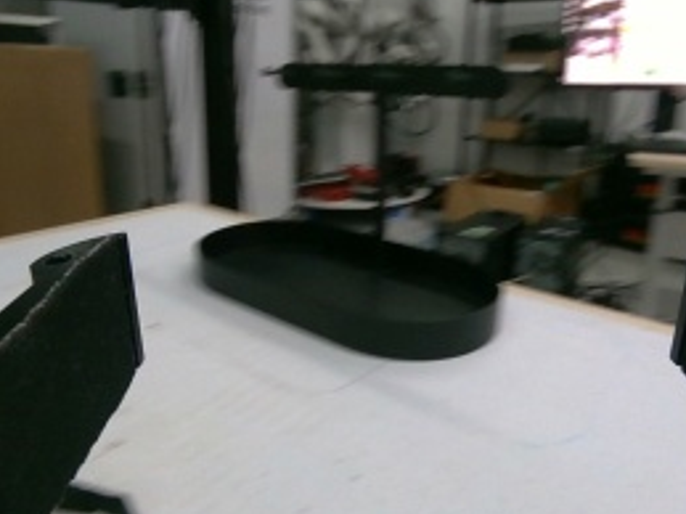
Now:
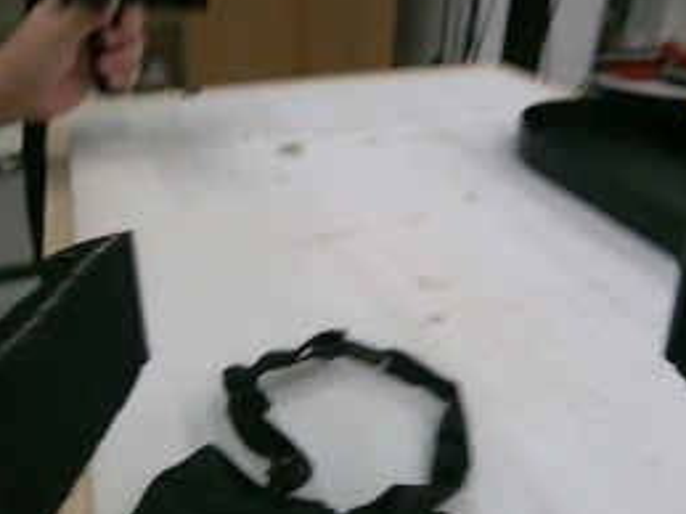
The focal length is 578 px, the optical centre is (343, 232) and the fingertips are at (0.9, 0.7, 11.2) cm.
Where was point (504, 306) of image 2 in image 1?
[181, 415]
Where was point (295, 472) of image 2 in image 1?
out of view
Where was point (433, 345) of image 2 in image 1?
[110, 469]
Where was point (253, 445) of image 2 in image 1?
out of view
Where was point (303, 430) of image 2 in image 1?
out of view
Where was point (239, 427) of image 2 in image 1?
out of view
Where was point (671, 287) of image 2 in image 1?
[326, 364]
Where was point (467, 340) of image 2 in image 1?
[145, 455]
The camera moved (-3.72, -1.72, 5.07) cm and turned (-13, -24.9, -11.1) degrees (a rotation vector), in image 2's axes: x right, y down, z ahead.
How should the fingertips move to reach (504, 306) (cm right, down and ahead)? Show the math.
Same point in image 1: (181, 415)
Lens distortion: small
With the camera's turn undone = (181, 415) rotated by (13, 24.9, 11.1) degrees = (420, 265)
Disparity in x = 420 - 504 = -84 px
Pixels from centre = 420 - 343 = 77 px
Depth = (focal length * move right - pixels from centre * move ahead) / disparity = (578 * (-3.72) - 77 * 5.07) / (-84) = (-2150.16 - 390.39) / (-84) = -2540.55 / (-84) = 30.2 cm
Right of the camera = (x - centre x) * depth / focal length = (504 - 343) * 30.2 / 578 = 8.4 cm
Down from the camera = (y - centre y) * depth / focal length = (306 - 232) * 30.2 / 578 = 3.9 cm
From the fingertips = (right, down, depth) - fingertips = (8.4, 3.9, 30.2) - (0.9, 0.7, 11.2) = (7.5, 3.2, 19.0) cm
Between the fingers? no
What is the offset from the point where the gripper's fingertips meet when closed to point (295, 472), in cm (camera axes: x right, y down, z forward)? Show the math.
Same point in image 1: out of view, so can't triangulate
Estimated depth: about 19.2 cm
Right of the camera = (x - centre x) * depth / focal length = (295 - 343) * 19.2 / 578 = -1.6 cm
Down from the camera = (y - centre y) * depth / focal length = (472 - 232) * 19.2 / 578 = 8.0 cm
From the fingertips = (right, down, depth) - fingertips = (-1.6, 8.0, 19.2) - (0.9, 0.7, 11.2) = (-2.5, 7.3, 8.0) cm
Between the fingers? no
